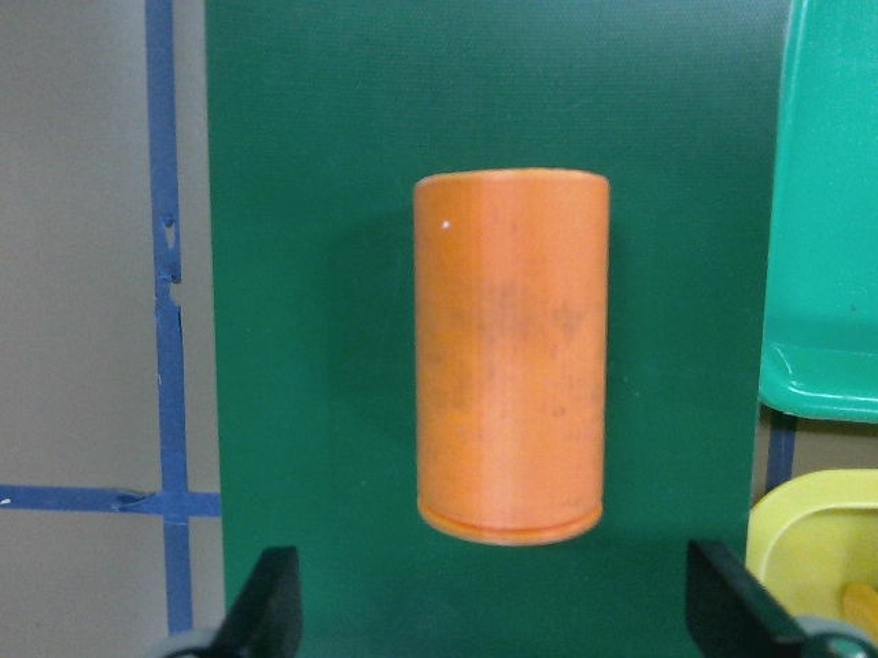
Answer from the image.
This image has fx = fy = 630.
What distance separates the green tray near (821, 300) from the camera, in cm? 23.8 cm
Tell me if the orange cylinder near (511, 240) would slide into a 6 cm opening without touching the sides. yes
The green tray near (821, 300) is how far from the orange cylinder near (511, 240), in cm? 16.7 cm
